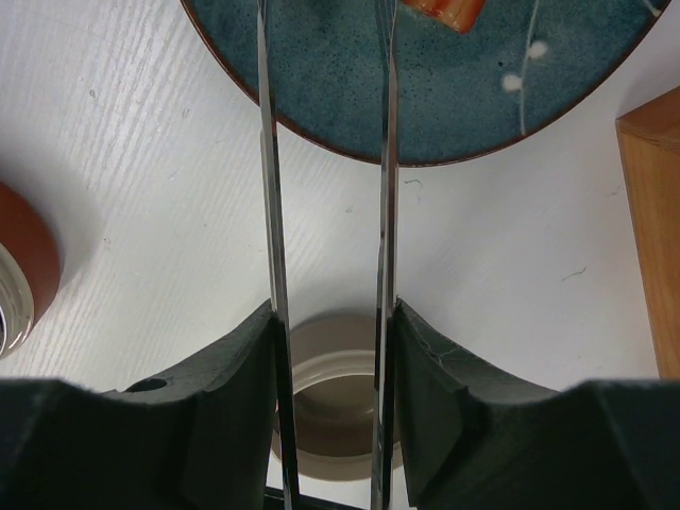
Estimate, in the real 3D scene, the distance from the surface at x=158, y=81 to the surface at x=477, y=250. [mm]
Roughly 201 millimeters.
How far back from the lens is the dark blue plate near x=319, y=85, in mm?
Approximately 186 millimeters.
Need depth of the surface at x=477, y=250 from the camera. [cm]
About 26.1 centimeters from the camera.
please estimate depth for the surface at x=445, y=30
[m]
0.186 meters.
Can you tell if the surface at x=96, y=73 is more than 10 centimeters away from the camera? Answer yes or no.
Yes.
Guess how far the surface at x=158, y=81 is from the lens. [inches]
Looks like 7.7 inches.
